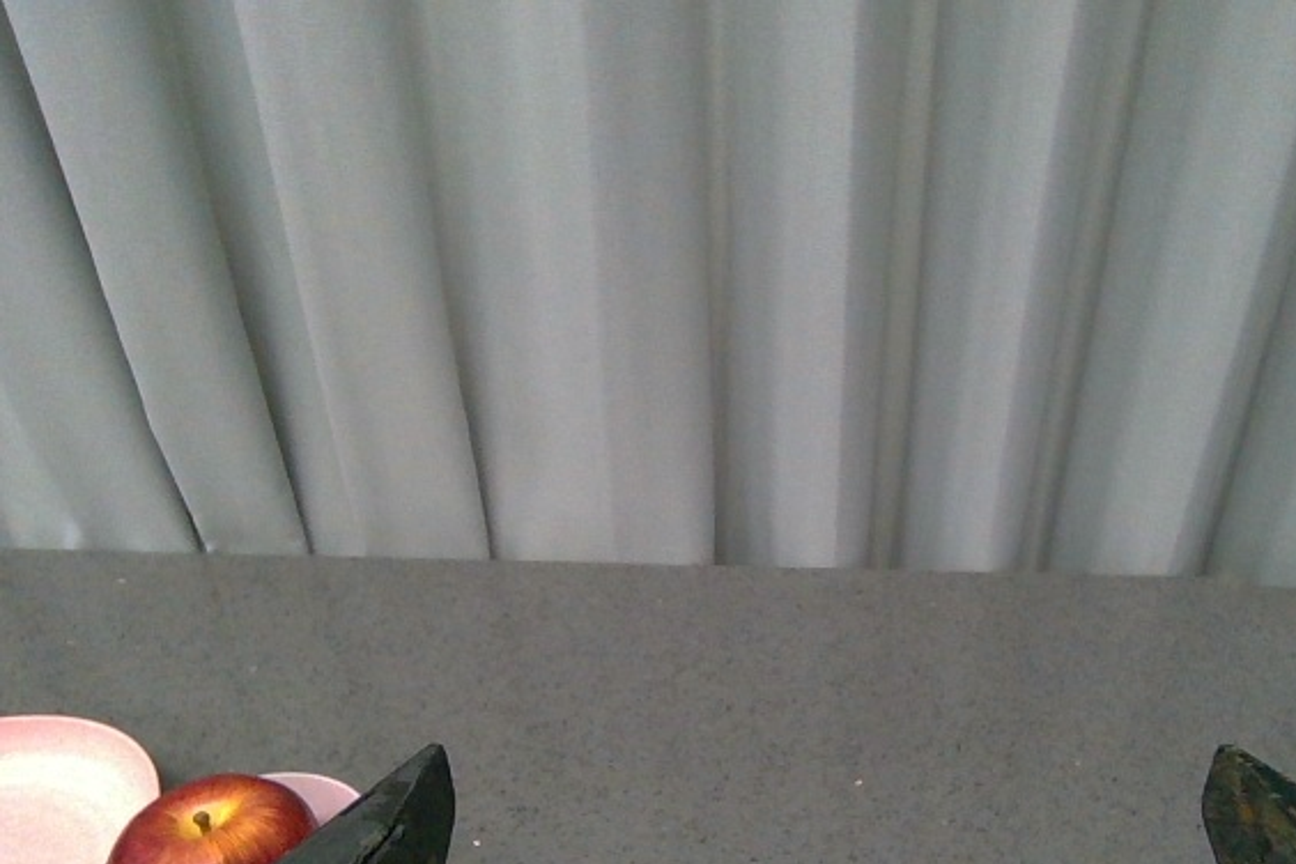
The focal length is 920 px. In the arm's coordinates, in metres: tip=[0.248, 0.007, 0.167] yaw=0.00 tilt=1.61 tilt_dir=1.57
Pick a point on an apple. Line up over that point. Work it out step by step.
Apple: at (198, 858)
Where the gripper would land: below the picture
Offset right in the picture ≈ -0.220 m
Offset up in the picture ≈ 0.178 m
Picture right, in the arm's axes = (cos(yaw), sin(yaw)) = (cos(0.00), sin(0.00)) = (1.000, 0.000)
Picture up, in the arm's axes = (-sin(yaw), cos(yaw)) = (0.000, 1.000)
Move = offset right · picture right + offset up · picture up = -0.220 · (1.000, 0.000) + 0.178 · (0.000, 1.000) = (-0.220, 0.178) m
Goal = tip + move = (0.248, 0.007) + (-0.220, 0.178) = (0.028, 0.185) m
Length of the move = √((-0.220)² + 0.178²) = 0.283 m
Lined up before the move (within 0.02 m)? 0.283 ≥ 0.02, so no
